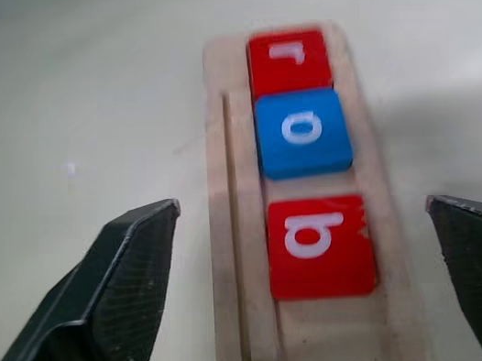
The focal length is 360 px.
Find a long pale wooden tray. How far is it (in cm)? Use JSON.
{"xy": [345, 349], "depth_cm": 10.2}
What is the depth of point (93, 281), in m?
0.062
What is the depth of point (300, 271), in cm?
10.9
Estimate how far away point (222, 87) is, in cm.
14.7
